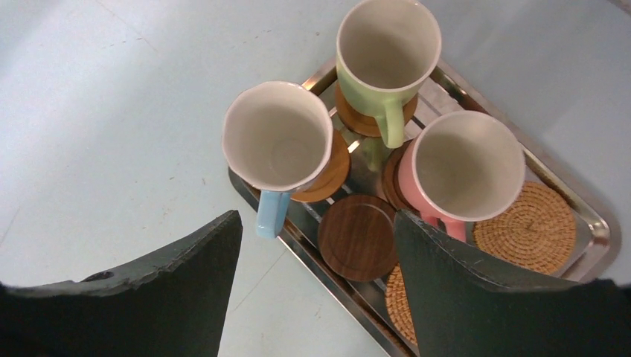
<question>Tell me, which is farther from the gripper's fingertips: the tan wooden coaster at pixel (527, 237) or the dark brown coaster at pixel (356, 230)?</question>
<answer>the tan wooden coaster</answer>
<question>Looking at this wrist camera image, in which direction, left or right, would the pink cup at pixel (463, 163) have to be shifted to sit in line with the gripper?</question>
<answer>left</answer>
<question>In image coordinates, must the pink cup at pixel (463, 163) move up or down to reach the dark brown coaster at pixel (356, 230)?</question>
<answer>down</answer>
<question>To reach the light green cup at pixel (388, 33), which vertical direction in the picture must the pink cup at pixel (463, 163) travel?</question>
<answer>up</answer>
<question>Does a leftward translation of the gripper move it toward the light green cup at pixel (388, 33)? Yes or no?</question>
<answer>no</answer>
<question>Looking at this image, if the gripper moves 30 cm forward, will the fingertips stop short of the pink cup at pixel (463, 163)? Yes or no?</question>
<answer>no</answer>
